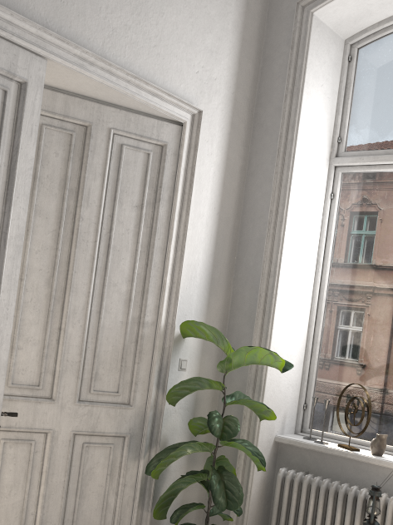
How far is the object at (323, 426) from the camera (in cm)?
486.3
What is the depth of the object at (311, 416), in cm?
498.1
